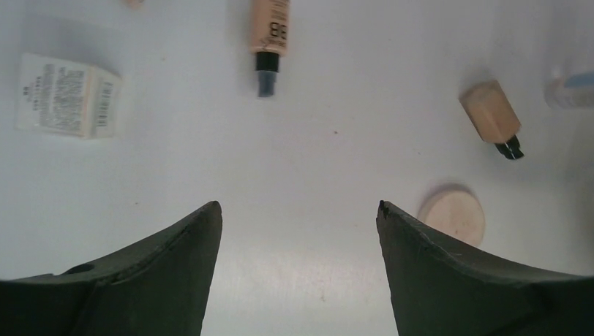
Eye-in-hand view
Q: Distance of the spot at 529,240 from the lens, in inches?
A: 16.3 inches.
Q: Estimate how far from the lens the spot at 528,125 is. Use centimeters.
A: 39.2 centimeters.
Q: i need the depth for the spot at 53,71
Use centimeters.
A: 23.2 centimeters.
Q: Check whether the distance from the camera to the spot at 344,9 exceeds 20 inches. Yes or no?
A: No.
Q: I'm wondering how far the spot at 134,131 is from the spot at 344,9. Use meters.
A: 0.244 meters.
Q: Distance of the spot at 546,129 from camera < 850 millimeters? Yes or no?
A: Yes.
